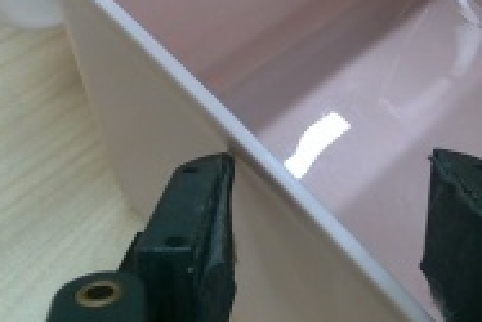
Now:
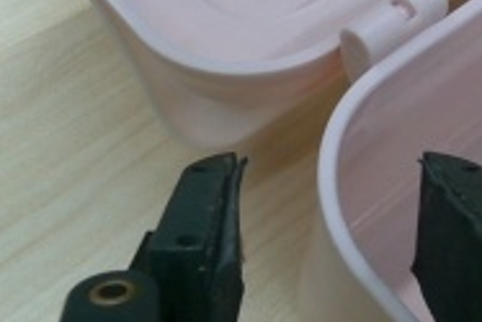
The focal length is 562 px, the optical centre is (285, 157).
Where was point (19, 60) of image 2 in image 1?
out of view
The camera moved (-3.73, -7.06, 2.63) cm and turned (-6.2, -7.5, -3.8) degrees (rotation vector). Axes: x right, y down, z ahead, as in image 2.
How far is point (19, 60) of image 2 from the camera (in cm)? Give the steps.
In image 1: out of view, so can't triangulate
Depth by eye ≈ 23.7 cm
